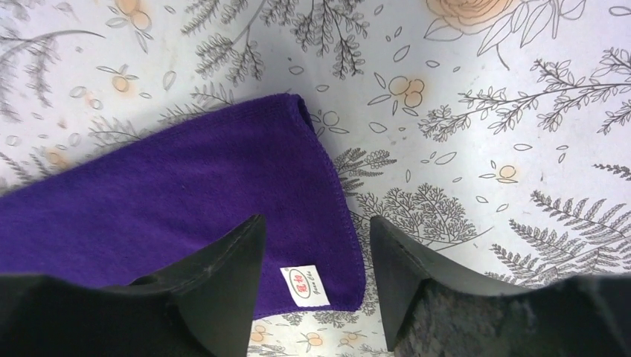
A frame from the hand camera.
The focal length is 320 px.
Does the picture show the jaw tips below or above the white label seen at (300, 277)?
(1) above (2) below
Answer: (1)
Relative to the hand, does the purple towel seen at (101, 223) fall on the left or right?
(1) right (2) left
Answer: (2)
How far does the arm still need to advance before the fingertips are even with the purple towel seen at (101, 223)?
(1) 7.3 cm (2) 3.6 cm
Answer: (2)
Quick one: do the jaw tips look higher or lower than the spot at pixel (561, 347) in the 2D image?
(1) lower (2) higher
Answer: (2)
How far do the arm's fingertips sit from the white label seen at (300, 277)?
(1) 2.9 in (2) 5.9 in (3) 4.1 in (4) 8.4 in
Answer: (1)
